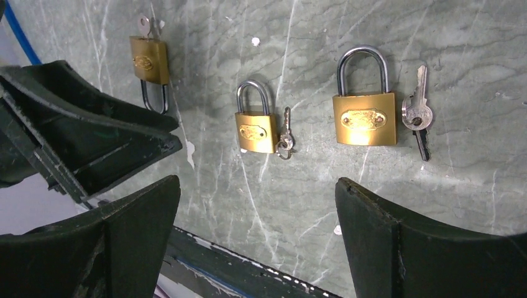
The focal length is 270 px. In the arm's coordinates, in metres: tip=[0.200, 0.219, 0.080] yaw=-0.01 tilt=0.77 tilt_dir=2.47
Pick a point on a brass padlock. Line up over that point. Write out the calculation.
Brass padlock: at (365, 112)
Where the gripper would land: (317, 142)
Gap right in the picture ≈ 0.035 m
Gap up in the picture ≈ 0.032 m
Picture right, in the arm's axes = (cos(yaw), sin(yaw)) = (cos(-0.01), sin(-0.01)) = (1.000, -0.010)
Picture up, in the arm's axes = (-sin(yaw), cos(yaw)) = (0.010, 1.000)
Move = gap right × picture right + gap up × picture up = 0.035 × (1.000, -0.010) + 0.032 × (0.010, 1.000) = (0.035, 0.032) m
Target = tip + move = (0.200, 0.219) + (0.035, 0.032) = (0.235, 0.251) m
Length of the move = √(0.035² + 0.032²) = 0.047 m
Lined up to begin with (within 0.02 m)? 0.047 ≥ 0.02, so no
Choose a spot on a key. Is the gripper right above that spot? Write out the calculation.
Key: at (417, 115)
Where the gripper would land: (317, 142)
Gap right in the picture ≈ 0.061 m
Gap up in the picture ≈ 0.033 m
Picture right, in the arm's axes = (cos(yaw), sin(yaw)) = (cos(-0.01), sin(-0.01)) = (1.000, -0.010)
Picture up, in the arm's axes = (-sin(yaw), cos(yaw)) = (0.010, 1.000)
Move = gap right × picture right + gap up × picture up = 0.061 × (1.000, -0.010) + 0.033 × (0.010, 1.000) = (0.061, 0.032) m
Target = tip + move = (0.200, 0.219) + (0.061, 0.032) = (0.261, 0.251) m
Length of the move = √(0.061² + 0.032²) = 0.069 m
Lined up (within 0.02 m)? 0.069 ≥ 0.02, so no
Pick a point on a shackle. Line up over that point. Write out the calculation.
Shackle: at (361, 49)
Where the gripper would land: (317, 142)
Gap right in the picture ≈ 0.026 m
Gap up in the picture ≈ 0.066 m
Picture right, in the arm's axes = (cos(yaw), sin(yaw)) = (cos(-0.01), sin(-0.01)) = (1.000, -0.010)
Picture up, in the arm's axes = (-sin(yaw), cos(yaw)) = (0.010, 1.000)
Move = gap right × picture right + gap up × picture up = 0.026 × (1.000, -0.010) + 0.066 × (0.010, 1.000) = (0.027, 0.066) m
Target = tip + move = (0.200, 0.219) + (0.027, 0.066) = (0.227, 0.285) m
Length of the move = √(0.027² + 0.066²) = 0.071 m
Lined up to begin with (within 0.02 m)? 0.071 ≥ 0.02, so no
